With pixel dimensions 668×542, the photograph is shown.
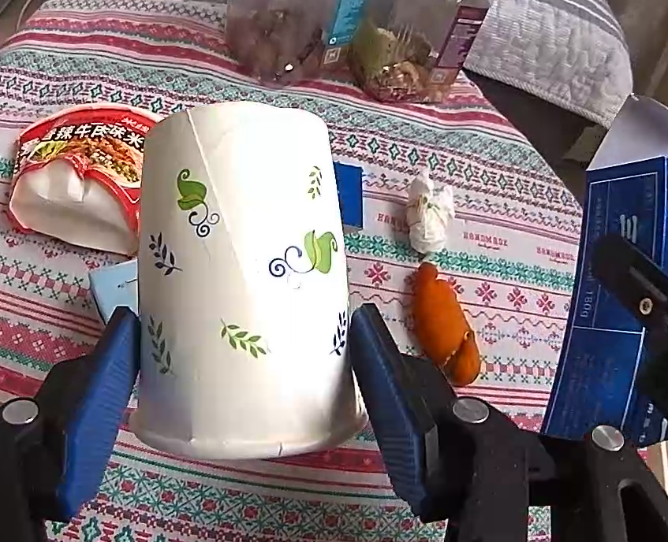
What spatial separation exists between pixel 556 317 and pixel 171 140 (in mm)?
338

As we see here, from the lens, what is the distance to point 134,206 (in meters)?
0.256

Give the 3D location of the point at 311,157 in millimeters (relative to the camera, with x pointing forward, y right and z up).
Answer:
(114, -5, 27)

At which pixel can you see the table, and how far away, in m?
(4, 308), 0.246 m

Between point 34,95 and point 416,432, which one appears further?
point 34,95

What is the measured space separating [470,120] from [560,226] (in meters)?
0.131

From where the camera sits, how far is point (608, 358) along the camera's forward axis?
154mm

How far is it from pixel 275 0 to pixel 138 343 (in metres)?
0.314

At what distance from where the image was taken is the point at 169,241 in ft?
0.336

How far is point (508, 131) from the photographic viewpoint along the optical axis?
43.4 cm

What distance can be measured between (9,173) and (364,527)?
1.097 feet

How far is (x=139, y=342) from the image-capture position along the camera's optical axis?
110 millimetres

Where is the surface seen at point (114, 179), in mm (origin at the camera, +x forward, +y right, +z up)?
(248, -122, 50)

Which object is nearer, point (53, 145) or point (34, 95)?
point (53, 145)

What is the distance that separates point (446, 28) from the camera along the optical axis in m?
0.367

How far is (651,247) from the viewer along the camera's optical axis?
0.489ft

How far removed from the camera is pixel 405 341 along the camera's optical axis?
0.315 meters

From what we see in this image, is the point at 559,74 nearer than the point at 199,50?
No
